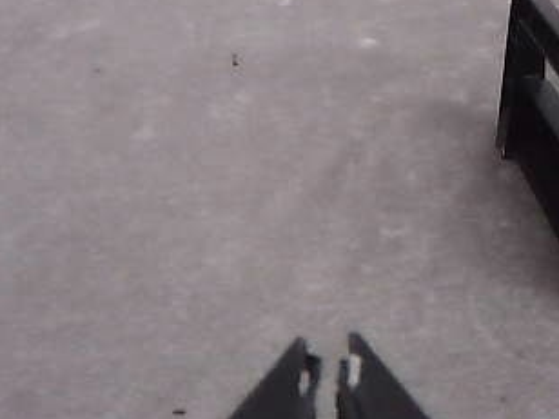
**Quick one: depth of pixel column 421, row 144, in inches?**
14.8 in

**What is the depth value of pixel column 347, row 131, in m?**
0.390 m

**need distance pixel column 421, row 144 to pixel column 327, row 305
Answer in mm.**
115 mm

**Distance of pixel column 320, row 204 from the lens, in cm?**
34.4 cm

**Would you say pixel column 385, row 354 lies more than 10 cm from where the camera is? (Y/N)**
Y

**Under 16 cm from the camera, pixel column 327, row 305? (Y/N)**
N

